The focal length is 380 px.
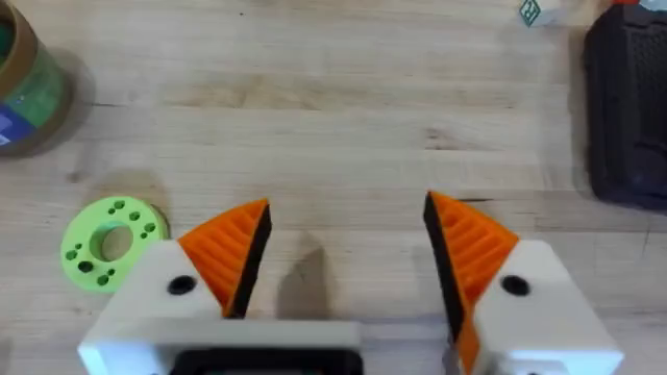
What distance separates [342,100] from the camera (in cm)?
43.8

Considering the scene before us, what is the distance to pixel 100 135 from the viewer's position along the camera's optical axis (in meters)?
0.404

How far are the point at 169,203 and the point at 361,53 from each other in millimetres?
277

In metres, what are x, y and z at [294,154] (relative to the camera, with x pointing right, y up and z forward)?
(-0.047, 0.030, 0.411)

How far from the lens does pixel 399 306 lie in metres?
0.365

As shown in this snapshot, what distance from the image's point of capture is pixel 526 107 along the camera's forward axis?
17.74 inches

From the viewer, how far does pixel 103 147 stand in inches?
15.72

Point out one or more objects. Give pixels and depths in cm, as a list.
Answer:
- bucket (21, 77): 32.9 cm
- black box (625, 115): 38.5 cm

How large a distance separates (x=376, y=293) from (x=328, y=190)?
114 millimetres

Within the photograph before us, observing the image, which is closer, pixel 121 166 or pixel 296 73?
pixel 121 166

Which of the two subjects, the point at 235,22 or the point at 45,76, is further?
the point at 235,22

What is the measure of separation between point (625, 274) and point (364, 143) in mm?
301

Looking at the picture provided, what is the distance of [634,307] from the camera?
14.91 inches

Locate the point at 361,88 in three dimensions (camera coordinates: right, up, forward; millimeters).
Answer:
(27, 110, 446)

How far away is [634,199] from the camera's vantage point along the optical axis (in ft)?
1.300

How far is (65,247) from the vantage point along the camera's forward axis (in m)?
0.344

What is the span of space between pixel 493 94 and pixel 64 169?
1.567 feet

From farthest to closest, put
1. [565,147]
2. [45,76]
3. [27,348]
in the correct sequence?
[565,147] > [45,76] > [27,348]
